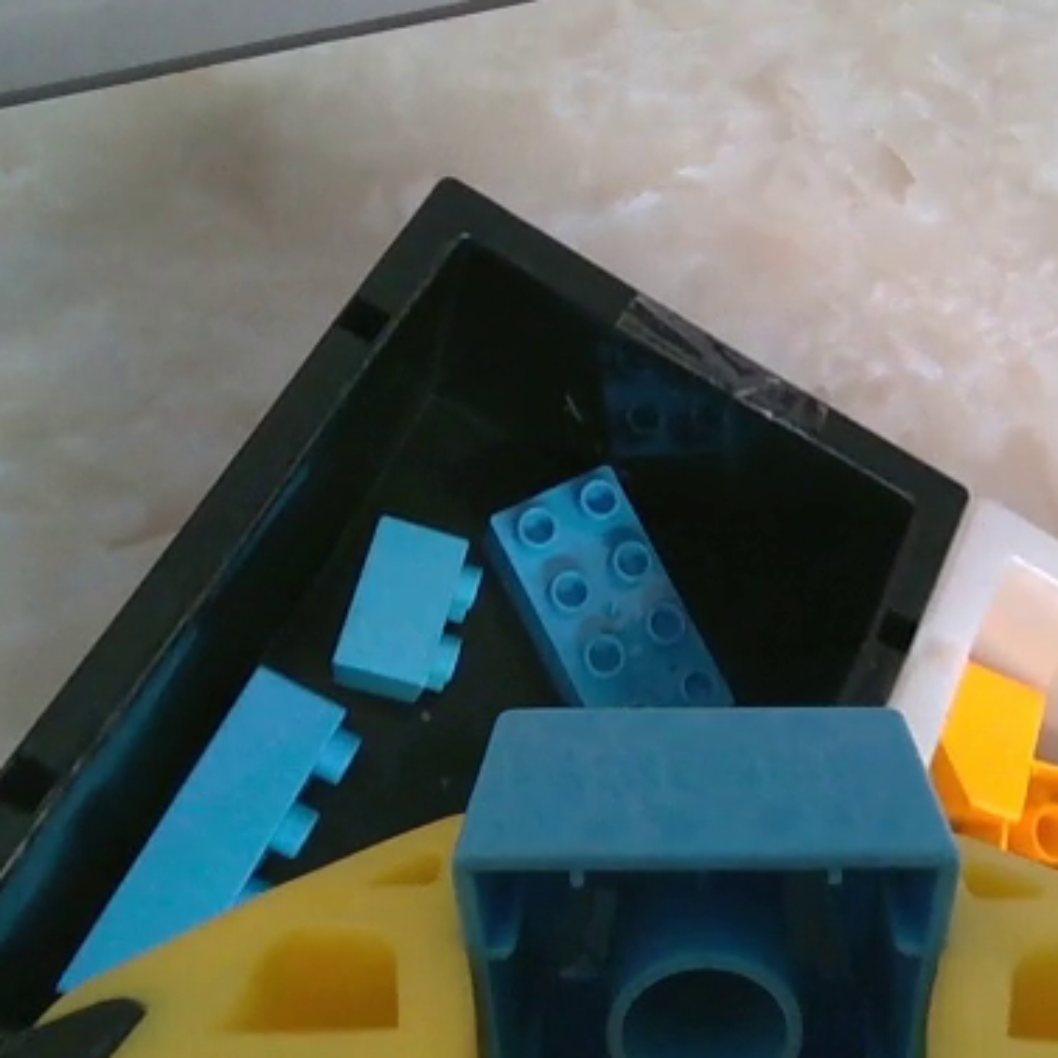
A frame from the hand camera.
The true length of the small blue brick at column 397, row 652, not its pixel size, is 3.5 centimetres.
The real-world width of the small blue brick at column 397, row 652 is close to 1.9 centimetres.
The distance from the camera to the small blue brick at column 397, row 652 is 22.4 centimetres.
